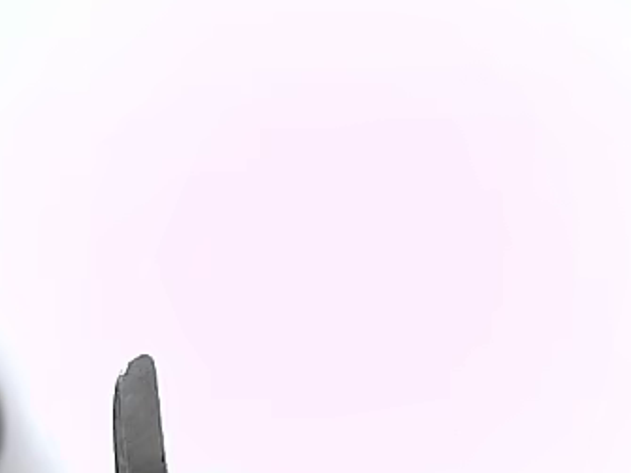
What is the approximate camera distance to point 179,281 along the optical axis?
1.050 ft

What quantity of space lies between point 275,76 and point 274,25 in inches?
0.53

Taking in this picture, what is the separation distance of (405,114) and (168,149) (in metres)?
0.060

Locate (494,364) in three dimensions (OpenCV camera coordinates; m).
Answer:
(0.045, 0.032, 0.323)

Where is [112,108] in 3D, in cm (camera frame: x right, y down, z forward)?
(-5.1, -3.2, 32.4)

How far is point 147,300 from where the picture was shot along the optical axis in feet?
1.046

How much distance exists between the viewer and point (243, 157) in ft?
1.066

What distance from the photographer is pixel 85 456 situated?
1.026 ft

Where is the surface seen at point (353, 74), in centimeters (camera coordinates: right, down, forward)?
(0.9, -4.1, 33.0)

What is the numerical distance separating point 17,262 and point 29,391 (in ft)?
0.105

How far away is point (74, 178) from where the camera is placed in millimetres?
321

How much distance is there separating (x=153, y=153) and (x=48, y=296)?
4.4 centimetres

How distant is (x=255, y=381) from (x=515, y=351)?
6.5 centimetres

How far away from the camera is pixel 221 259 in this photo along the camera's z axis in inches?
12.65

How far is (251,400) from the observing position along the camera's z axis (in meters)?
0.318

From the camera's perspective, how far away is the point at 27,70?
324mm

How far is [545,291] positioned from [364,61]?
0.074 m

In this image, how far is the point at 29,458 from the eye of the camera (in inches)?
12.27
